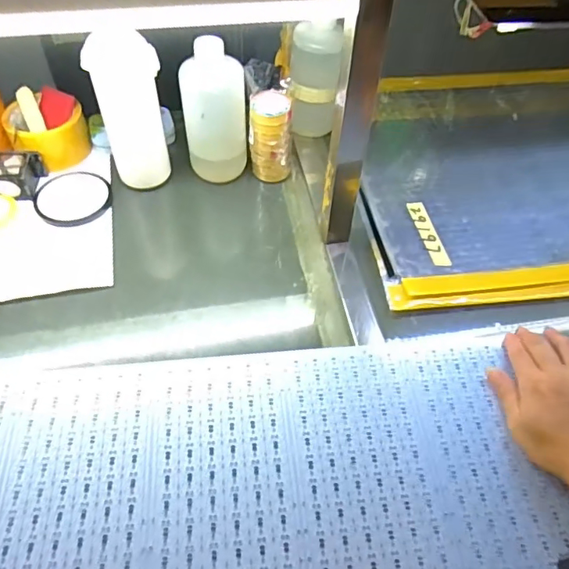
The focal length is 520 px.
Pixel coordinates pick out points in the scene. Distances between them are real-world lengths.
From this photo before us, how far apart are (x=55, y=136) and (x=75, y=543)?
47.6cm

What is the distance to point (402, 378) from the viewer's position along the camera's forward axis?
0.50 m

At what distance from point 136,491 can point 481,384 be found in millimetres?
331

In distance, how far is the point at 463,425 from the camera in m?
0.47

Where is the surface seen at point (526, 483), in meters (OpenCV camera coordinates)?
(0.208, 0.171, 0.444)

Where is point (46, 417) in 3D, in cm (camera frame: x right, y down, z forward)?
(-21.5, 12.0, 46.6)

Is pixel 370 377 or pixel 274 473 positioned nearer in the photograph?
pixel 274 473

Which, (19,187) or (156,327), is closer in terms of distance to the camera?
(156,327)

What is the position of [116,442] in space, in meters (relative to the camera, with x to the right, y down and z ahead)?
(-0.147, 0.139, 0.454)

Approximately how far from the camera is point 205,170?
2.193 ft

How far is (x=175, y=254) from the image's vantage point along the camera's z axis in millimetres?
760

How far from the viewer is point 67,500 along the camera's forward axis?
424 millimetres

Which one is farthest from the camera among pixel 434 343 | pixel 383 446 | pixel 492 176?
pixel 492 176

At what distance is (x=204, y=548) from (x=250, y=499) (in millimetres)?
51

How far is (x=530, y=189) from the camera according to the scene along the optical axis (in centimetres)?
69.2

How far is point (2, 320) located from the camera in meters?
0.54

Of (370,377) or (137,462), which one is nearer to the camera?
(137,462)

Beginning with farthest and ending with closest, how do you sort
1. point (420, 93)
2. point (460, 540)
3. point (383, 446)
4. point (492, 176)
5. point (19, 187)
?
point (420, 93), point (492, 176), point (19, 187), point (383, 446), point (460, 540)

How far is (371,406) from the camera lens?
482 mm

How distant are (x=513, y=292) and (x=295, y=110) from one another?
1.203 ft

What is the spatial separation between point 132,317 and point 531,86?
73.4 centimetres

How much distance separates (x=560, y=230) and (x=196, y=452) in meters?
0.50

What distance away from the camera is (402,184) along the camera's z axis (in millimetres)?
672
